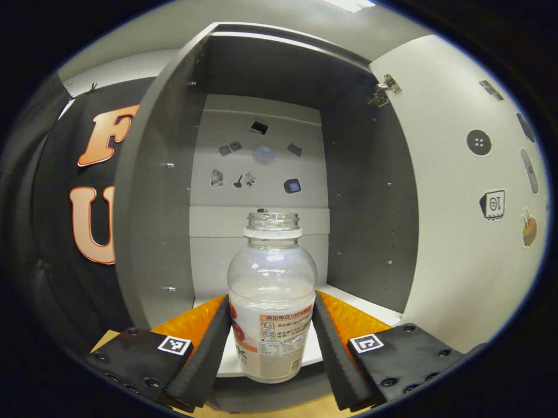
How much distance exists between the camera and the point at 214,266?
0.385 metres

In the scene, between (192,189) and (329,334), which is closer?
(329,334)

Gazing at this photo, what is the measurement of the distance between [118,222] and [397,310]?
408 mm

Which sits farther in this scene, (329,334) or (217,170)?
(217,170)

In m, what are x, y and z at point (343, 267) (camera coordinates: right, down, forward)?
(0.160, 0.163, 0.416)

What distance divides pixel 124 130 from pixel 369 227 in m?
0.912

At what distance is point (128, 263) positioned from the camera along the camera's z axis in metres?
0.089

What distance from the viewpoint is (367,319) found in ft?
0.281

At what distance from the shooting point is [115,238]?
0.283 ft

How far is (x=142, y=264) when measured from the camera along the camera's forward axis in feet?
0.359

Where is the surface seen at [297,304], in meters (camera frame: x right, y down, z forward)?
(0.012, 0.066, 0.099)

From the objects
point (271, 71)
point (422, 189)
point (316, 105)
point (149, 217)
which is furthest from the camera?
point (316, 105)

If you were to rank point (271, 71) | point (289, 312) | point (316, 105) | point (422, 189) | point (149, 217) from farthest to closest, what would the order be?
point (316, 105) > point (271, 71) > point (422, 189) > point (149, 217) > point (289, 312)

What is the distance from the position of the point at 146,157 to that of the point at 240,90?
45.0 centimetres

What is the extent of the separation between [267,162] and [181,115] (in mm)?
276

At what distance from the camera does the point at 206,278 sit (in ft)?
1.238

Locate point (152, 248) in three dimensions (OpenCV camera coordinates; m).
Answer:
(-0.115, 0.041, 0.139)

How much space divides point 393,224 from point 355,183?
0.486ft

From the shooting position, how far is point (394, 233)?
11.24 inches

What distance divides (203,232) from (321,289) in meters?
0.338

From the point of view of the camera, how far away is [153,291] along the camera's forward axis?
121 mm

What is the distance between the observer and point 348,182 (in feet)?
1.386
